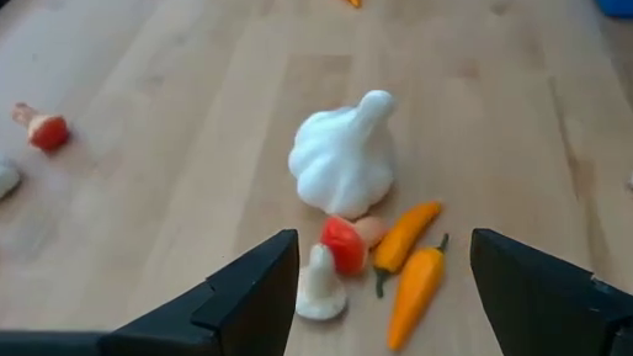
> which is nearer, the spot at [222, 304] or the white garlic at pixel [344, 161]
The spot at [222, 304].
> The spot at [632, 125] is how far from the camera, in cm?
23.3 centimetres.
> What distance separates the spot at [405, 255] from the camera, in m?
0.198 metres.
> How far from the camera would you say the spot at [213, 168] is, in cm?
25.7 centimetres.
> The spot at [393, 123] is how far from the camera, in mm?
259 millimetres.
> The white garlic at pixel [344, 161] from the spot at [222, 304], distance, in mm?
135 millimetres.
